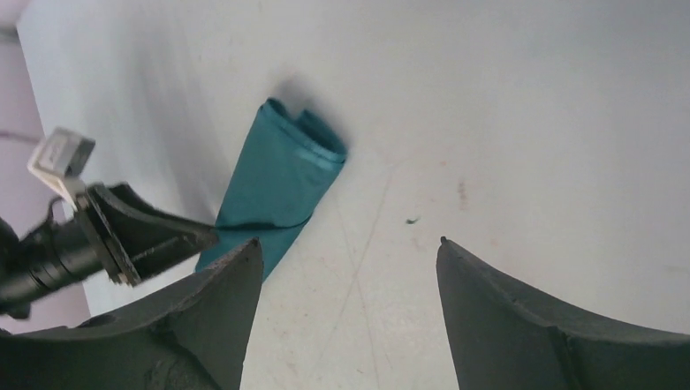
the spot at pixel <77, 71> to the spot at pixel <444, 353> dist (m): 0.671
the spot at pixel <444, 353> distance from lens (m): 0.296
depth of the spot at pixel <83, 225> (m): 0.345
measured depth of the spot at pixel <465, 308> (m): 0.110
